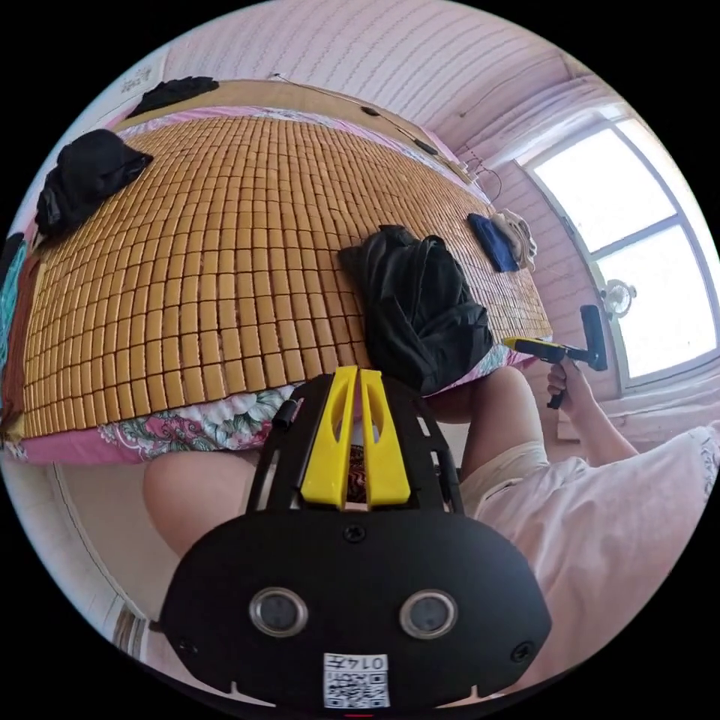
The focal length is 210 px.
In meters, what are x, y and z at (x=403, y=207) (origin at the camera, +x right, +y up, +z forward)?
(0.111, 0.432, 0.466)

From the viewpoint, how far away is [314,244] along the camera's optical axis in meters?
0.306

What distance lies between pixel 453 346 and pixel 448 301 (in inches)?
3.16

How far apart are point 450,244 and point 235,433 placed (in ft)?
2.192

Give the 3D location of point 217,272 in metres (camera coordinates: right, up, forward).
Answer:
(-0.196, 0.129, 0.228)

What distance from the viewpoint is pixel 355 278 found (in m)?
0.319

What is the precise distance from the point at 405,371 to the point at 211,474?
28.2 centimetres

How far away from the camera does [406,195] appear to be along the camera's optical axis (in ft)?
1.614

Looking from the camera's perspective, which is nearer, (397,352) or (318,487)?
(318,487)

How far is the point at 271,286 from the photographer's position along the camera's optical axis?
0.860 feet

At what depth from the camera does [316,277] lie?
297mm

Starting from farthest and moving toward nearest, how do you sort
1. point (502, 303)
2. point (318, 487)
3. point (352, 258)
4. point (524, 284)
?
point (524, 284), point (502, 303), point (352, 258), point (318, 487)

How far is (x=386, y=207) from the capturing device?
43.0cm

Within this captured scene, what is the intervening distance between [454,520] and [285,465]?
5.7cm

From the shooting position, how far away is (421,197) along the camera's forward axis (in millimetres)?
528

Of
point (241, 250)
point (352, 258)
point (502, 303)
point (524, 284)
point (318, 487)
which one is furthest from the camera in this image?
point (524, 284)

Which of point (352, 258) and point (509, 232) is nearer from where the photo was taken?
point (352, 258)

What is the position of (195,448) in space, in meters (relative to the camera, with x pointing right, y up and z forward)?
(-0.207, -0.099, 0.203)

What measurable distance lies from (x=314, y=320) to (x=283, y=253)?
0.120 metres

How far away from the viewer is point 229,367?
218 millimetres

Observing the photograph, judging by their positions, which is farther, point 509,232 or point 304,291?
point 509,232

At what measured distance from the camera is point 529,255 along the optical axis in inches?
26.86

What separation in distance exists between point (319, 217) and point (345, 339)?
0.793ft
